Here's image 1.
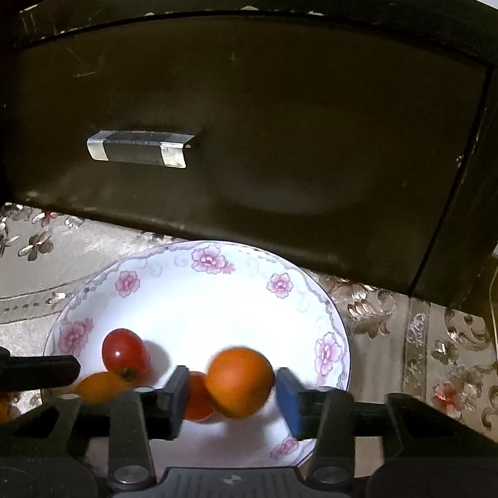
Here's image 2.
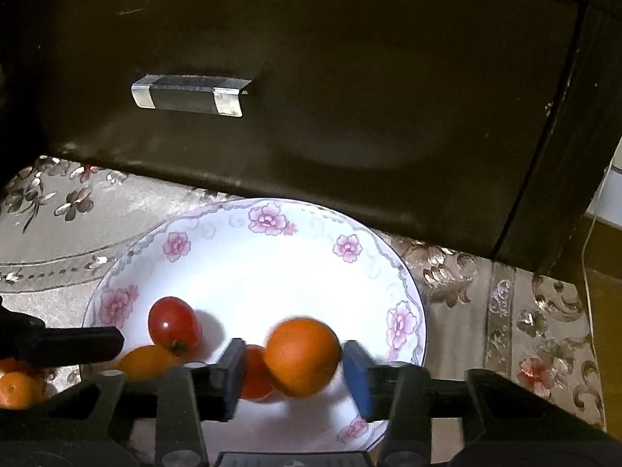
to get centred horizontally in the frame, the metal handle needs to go right.
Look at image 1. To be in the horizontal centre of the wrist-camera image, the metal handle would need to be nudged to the right.
